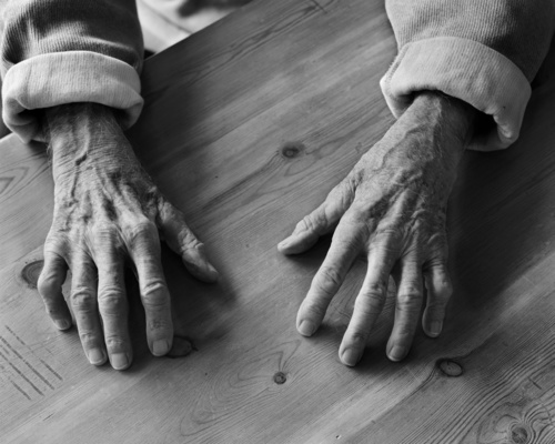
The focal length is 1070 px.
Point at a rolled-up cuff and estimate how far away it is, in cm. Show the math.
Pixel: (462, 83)
Endpoints: (395, 59), (525, 107)
Span in the image = √((525 - 395)² + (107 - 59)²) = 139 px
Real span ≈ 11.5 cm
Distance = focal length × real span / span in the image = 1070 × 11.5 / 139 = 88.5 cm
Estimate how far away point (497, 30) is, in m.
0.903
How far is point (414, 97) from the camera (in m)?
0.913
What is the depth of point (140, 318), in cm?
81.1
